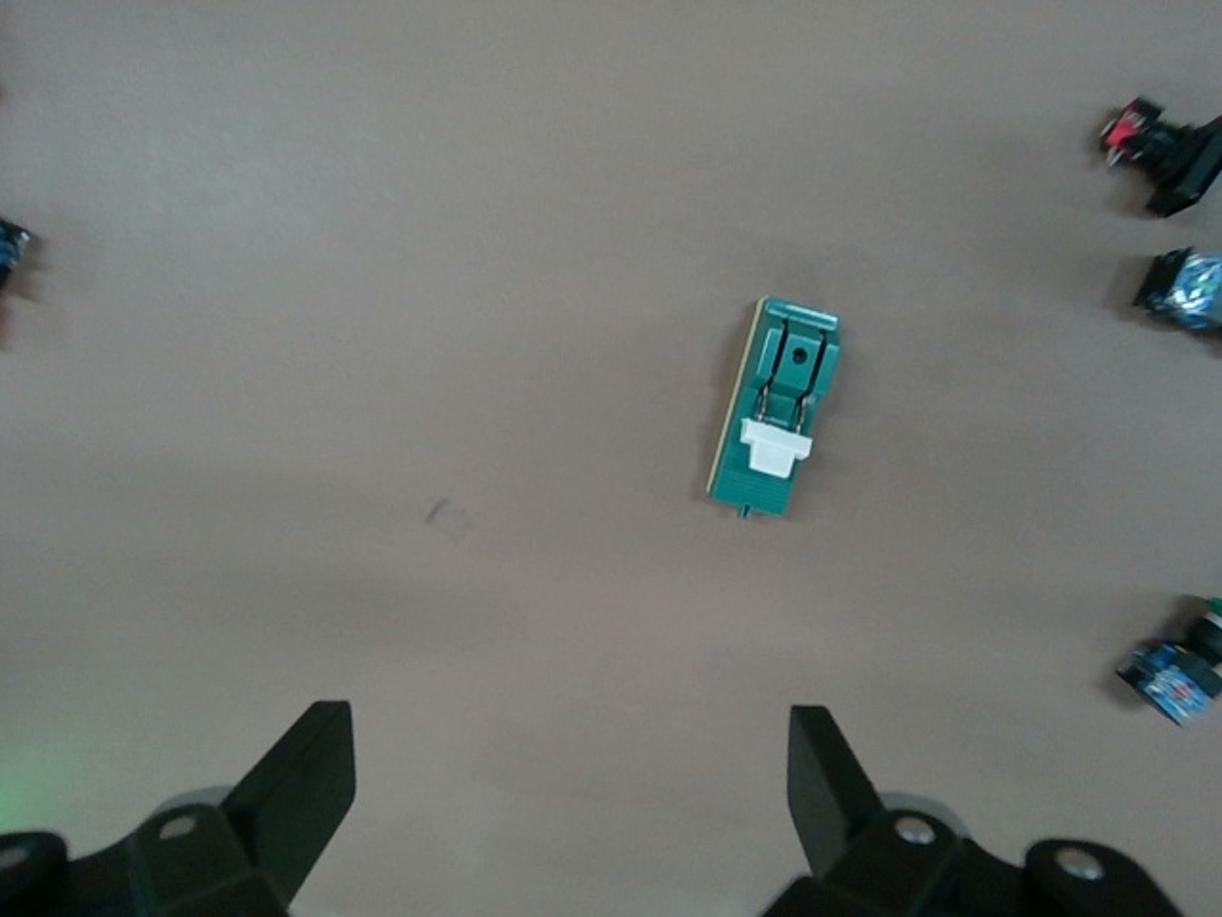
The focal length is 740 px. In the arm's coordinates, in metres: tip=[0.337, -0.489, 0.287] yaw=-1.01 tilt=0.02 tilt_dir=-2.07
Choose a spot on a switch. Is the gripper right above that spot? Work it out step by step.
Switch: at (779, 409)
Going straight down, the gripper lands at: (596, 516)
Gap right in the image ≈ 0.106 m
Gap up in the image ≈ 0.065 m
Image right, in the arm's axes = (cos(yaw), sin(yaw)) = (cos(-1.01), sin(-1.01)) = (0.532, -0.847)
Image up, in the arm's axes = (-sin(yaw), cos(yaw)) = (0.847, 0.532)
Move = gap right × image right + gap up × image up = 0.106 × (0.532, -0.847) + 0.065 × (0.847, 0.532) = (0.111, -0.055) m
Goal = tip + move = (0.337, -0.489) + (0.111, -0.055) = (0.448, -0.544) m
Distance to move = √(0.111² + (-0.055)²) = 0.124 m
Lined up (within 0.02 m)? 0.124 ≥ 0.02, so no
